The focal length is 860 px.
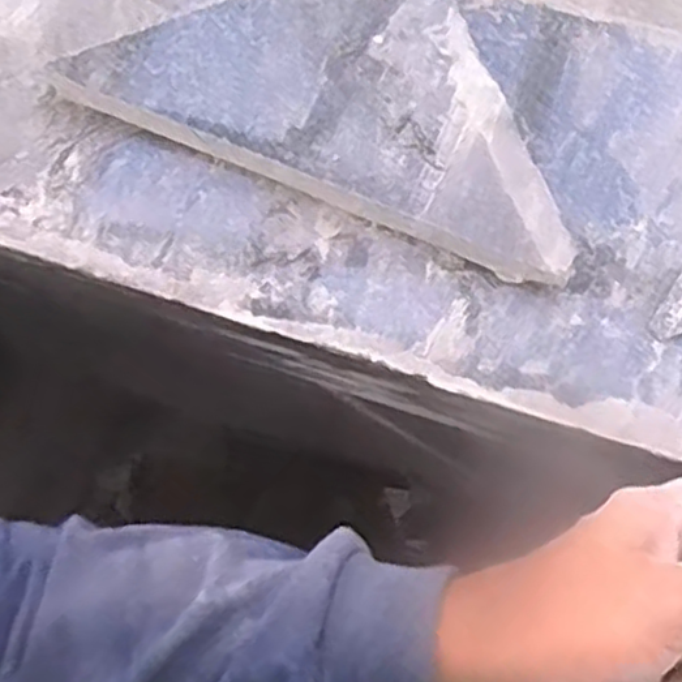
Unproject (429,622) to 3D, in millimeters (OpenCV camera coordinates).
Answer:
(29, 89, 285)

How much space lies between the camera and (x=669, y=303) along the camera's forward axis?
36.6cm

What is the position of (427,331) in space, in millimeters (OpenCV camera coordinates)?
(39, -5, 380)

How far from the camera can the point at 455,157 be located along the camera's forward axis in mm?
376

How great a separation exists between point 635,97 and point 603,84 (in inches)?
0.67

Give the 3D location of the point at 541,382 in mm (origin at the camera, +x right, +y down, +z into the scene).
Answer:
(88, 18, 370)

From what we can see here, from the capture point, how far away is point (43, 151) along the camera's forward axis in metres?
0.41

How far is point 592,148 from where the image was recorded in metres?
0.39

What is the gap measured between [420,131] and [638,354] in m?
0.14

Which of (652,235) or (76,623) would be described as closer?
(76,623)

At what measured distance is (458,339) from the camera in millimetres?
378

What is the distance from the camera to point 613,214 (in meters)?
0.38

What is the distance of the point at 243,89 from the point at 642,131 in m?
0.19

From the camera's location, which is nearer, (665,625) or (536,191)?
(665,625)

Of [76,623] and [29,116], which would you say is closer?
[76,623]

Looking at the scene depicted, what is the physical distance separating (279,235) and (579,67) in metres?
0.17

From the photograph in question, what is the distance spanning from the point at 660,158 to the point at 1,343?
94.0 centimetres

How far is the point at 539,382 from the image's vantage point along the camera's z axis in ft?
1.21

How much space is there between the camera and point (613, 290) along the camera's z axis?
37.5 centimetres

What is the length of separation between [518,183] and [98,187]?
19.4cm

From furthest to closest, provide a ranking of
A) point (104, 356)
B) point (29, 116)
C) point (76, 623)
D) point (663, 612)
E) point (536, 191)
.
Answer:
1. point (104, 356)
2. point (29, 116)
3. point (536, 191)
4. point (76, 623)
5. point (663, 612)

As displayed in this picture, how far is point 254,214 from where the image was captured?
1.310 feet

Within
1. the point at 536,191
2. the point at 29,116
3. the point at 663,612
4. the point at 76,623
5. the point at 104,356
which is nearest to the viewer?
the point at 663,612
